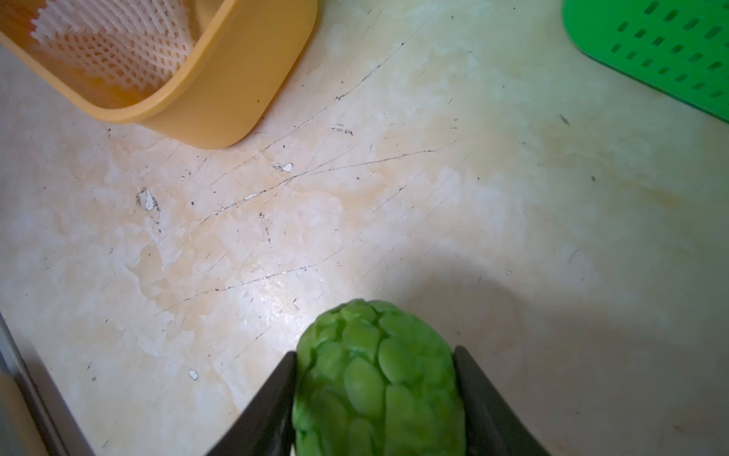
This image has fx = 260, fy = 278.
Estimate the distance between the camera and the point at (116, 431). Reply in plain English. It's 17.3 cm away.
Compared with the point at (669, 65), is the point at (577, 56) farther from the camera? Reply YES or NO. YES
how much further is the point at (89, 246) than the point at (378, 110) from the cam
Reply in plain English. It's 3.6 cm farther away.
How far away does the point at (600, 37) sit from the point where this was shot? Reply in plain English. The depth is 13.0 cm.
